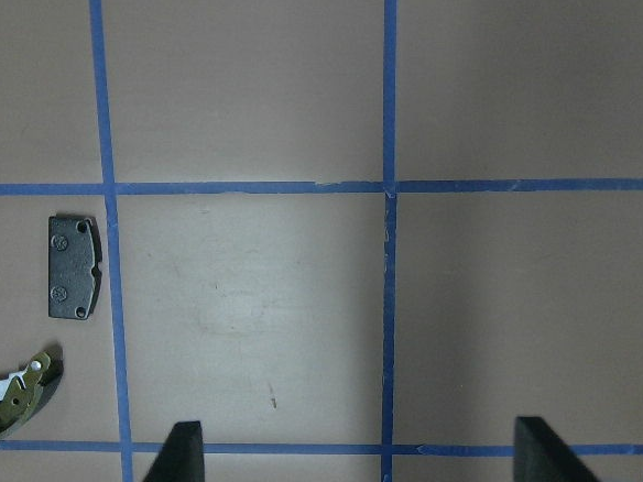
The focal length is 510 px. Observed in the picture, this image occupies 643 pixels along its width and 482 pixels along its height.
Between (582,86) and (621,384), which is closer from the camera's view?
(582,86)

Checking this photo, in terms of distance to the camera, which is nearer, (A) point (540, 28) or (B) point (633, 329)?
(A) point (540, 28)

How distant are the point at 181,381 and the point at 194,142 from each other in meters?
0.21

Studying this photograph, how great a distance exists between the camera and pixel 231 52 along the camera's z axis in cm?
42.0

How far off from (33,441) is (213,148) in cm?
32.4

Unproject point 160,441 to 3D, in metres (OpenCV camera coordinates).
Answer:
(-0.150, 0.186, 0.470)

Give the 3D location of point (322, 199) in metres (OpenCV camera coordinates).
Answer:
(0.000, -0.035, 0.435)

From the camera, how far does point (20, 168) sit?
43.6 centimetres

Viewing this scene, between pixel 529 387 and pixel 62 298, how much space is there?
41.9cm

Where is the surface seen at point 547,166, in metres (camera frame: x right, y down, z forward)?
(0.188, -0.062, 0.428)

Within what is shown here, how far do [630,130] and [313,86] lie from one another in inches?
10.36

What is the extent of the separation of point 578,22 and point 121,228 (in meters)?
0.41

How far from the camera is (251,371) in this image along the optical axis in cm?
45.8

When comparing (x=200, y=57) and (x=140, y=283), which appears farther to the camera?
(x=140, y=283)

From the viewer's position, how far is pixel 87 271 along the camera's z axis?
438 mm

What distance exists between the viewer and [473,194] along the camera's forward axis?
43.2 centimetres

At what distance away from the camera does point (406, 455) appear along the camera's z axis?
46.7 centimetres

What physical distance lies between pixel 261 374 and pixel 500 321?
0.22m

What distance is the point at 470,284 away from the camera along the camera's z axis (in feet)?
1.45

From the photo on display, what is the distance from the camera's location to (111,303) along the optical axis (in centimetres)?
45.2

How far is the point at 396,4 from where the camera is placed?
0.41 metres
